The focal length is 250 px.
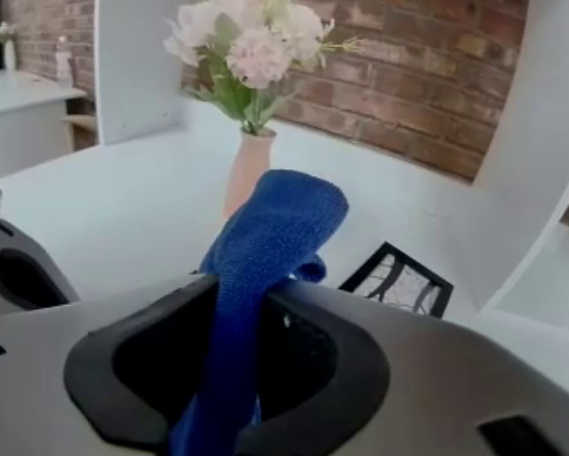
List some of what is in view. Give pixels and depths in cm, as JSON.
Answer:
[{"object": "blue terry cloth", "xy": [245, 278], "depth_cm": 9.7}]

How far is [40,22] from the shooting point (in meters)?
0.61

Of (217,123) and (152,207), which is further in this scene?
(217,123)

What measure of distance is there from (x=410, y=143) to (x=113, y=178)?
0.59m

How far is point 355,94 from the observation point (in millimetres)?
488

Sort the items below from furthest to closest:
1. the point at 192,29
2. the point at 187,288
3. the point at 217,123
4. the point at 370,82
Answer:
the point at 217,123, the point at 370,82, the point at 192,29, the point at 187,288

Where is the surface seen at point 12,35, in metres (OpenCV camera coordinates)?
(-1.761, -1.134, 0.706)

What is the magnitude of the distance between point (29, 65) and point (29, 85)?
486mm

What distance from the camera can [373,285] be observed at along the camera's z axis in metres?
0.31

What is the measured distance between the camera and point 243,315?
0.300 ft

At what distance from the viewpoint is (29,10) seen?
58.7 centimetres

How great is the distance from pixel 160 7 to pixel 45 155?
774 mm

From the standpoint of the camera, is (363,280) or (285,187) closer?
(285,187)

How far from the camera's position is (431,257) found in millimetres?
391

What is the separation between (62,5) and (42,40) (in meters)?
0.32

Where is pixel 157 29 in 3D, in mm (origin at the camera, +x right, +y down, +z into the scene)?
(-260, -410, 369)

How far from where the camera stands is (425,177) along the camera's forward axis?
46.7 cm

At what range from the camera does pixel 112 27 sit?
0.28 meters
